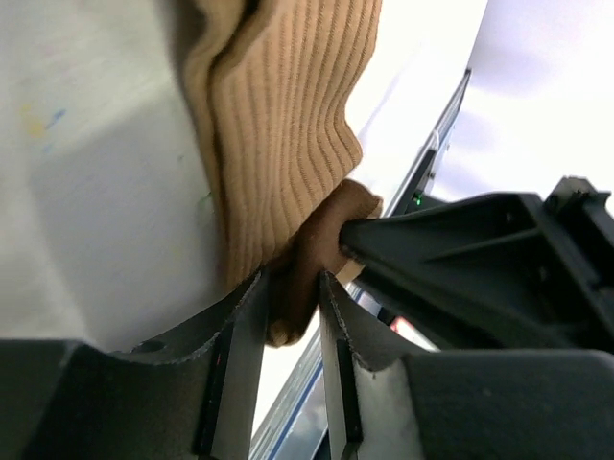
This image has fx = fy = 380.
[request] Under 4 inches from the camera, point <401, 314>? (yes/no)
[reply] no
[request] Is point <583, 261> nearer than 3 inches to the camera or not? (yes/no)
[reply] no
[request] Distance from point <443, 194> to point <467, 213>? (in inches)
[reply] 26.5 inches
[request] quick q: point <391, 71> farther from cam than point <443, 194>? (yes/no)
[reply] no
[request] Camera distance of point <272, 173>? (in inches)
[reply] 4.8 inches
[request] Which is nearer in depth, point <177, 66> or point <467, 213>?
[reply] point <177, 66>
